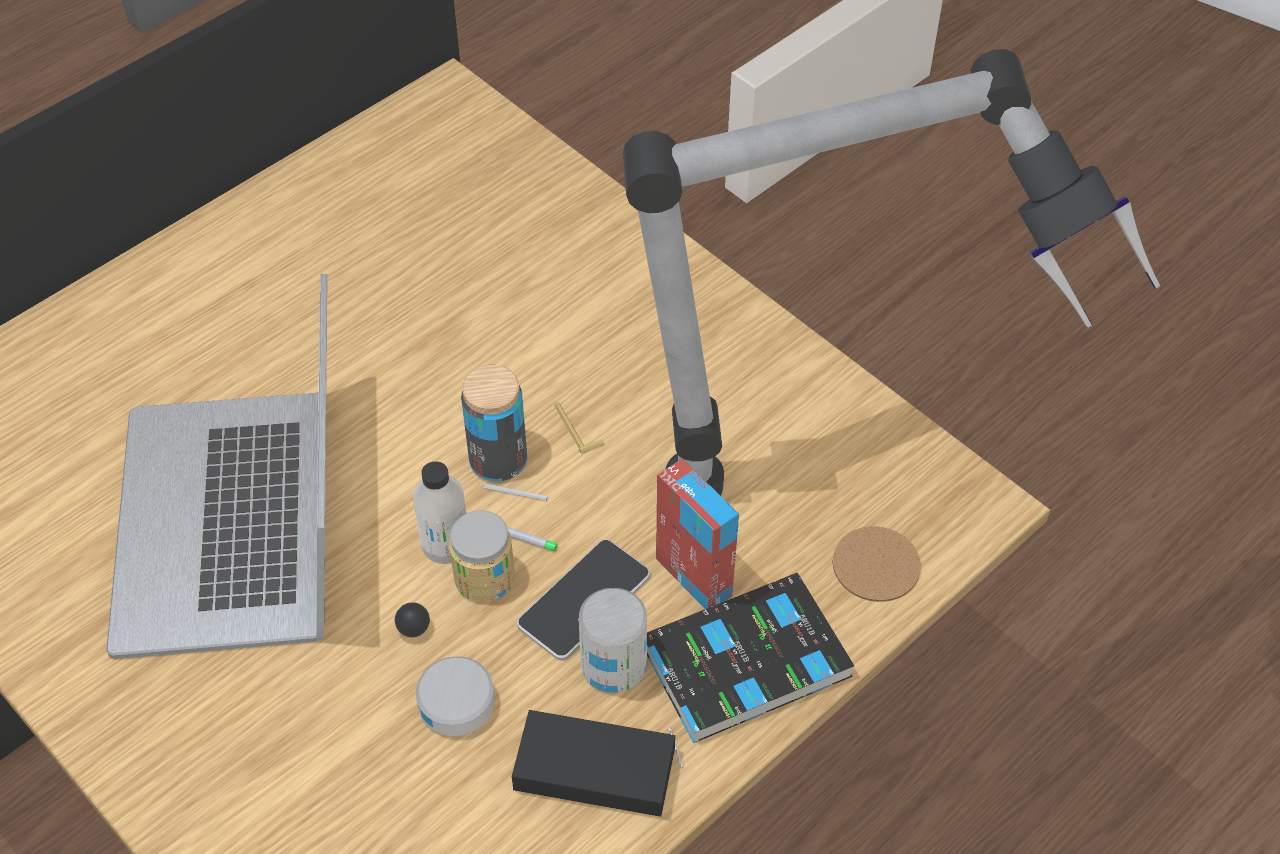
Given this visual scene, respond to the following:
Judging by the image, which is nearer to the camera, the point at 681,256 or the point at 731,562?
the point at 681,256

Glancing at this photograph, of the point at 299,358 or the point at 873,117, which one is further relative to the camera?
the point at 299,358

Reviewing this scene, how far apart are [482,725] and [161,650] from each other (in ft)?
1.24

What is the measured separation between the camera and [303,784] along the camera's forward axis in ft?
6.17

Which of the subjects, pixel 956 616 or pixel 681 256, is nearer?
pixel 681 256

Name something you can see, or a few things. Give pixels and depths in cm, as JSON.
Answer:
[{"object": "box", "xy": [696, 534], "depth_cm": 192.0}, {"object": "bottle", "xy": [437, 510], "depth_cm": 197.0}]

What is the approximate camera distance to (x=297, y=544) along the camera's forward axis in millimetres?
2053

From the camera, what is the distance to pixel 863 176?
3657mm

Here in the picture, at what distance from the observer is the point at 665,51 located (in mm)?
3896

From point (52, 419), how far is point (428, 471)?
549mm

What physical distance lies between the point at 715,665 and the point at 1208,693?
1.32 meters

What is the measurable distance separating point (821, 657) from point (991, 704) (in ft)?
3.44

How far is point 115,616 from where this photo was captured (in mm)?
1993

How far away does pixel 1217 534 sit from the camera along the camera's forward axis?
10.204ft

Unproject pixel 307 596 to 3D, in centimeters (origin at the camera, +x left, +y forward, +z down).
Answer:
(38.3, 201.0, 19.5)

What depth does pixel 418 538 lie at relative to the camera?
207.3 centimetres

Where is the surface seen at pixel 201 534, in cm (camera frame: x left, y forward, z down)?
(51.8, 206.2, 12.7)

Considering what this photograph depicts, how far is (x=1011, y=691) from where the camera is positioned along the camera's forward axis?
2917 mm
